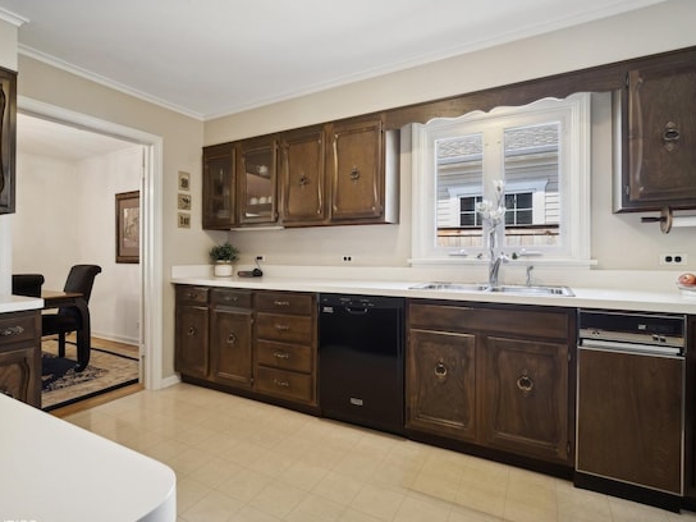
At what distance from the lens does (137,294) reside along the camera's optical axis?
4.81m

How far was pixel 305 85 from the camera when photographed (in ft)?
10.6

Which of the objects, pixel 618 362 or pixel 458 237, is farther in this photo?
pixel 458 237

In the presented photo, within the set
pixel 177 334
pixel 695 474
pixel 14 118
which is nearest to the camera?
pixel 695 474

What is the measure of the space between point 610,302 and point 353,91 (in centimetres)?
236

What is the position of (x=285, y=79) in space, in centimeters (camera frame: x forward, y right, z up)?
(316, -52, 152)

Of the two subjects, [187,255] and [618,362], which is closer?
[618,362]

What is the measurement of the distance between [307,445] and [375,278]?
138 centimetres

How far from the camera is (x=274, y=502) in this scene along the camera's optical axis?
1850mm

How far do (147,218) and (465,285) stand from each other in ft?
9.17

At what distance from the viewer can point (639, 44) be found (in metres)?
2.20

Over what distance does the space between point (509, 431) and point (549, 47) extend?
2.37m

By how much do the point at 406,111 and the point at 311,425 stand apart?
2.39 m

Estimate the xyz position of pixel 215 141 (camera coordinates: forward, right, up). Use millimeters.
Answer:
(3823, -1357, 1223)

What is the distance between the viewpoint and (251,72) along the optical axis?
3026mm

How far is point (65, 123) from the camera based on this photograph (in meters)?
2.84

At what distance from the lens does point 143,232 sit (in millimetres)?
3398

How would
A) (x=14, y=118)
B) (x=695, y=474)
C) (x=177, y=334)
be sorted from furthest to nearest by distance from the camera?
1. (x=177, y=334)
2. (x=14, y=118)
3. (x=695, y=474)

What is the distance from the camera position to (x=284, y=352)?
2881 mm

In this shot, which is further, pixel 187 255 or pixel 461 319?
pixel 187 255

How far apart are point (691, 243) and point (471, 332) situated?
1387 millimetres

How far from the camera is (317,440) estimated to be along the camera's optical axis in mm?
2450

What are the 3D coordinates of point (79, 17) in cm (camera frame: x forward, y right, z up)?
(229, -165, 150)
